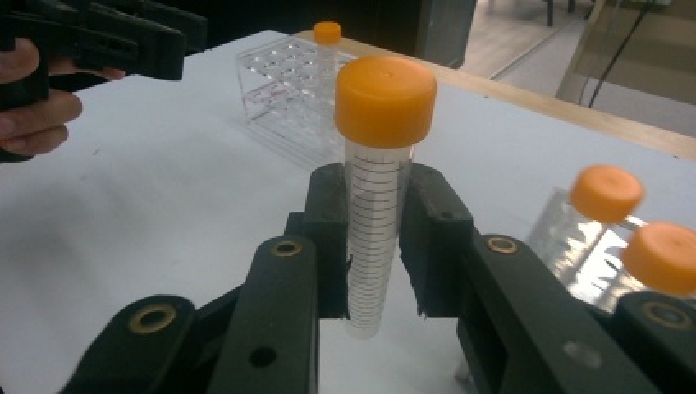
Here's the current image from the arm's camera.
<question>Estimate the camera's range to pixel column 89, row 140. (in centimetres) Just the number.</question>
<answer>36.5</answer>
<question>From the camera's point of view, which is nearer: pixel column 355, row 122 or pixel column 68, row 312?</question>
<answer>pixel column 355, row 122</answer>
<question>Now determine: pixel column 253, row 278 or pixel column 619, row 199, which is farther from the camera?</question>
<answer>pixel column 619, row 199</answer>
